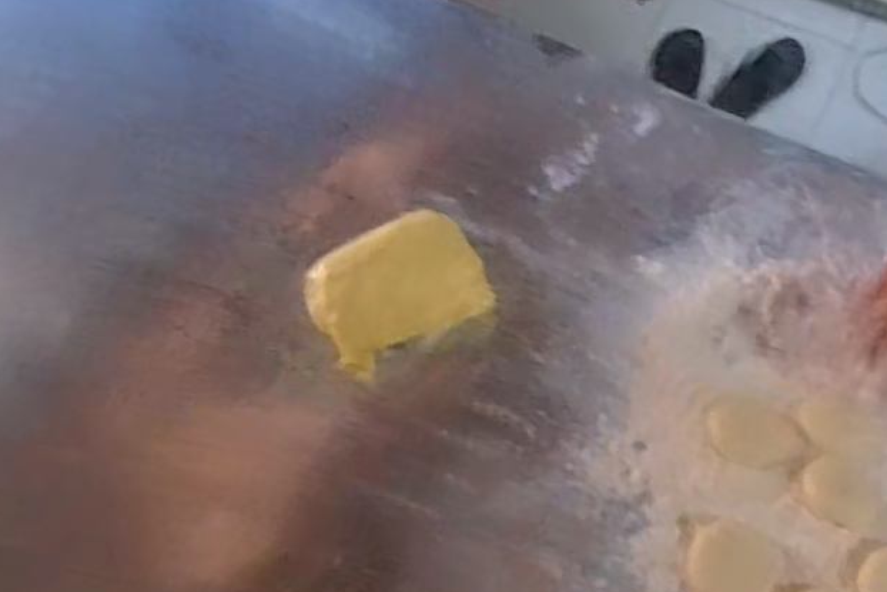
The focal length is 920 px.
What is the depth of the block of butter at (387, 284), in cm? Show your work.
Edges: (317, 331), (475, 248)
Physical size: about 12.3 cm
Apparent size = sqrt((475 - 317)^2 + (331 - 248)^2) = 178 px
Distance = focal length * physical size / apparent size = 920 * 12.3 / 178 = 63.6 cm
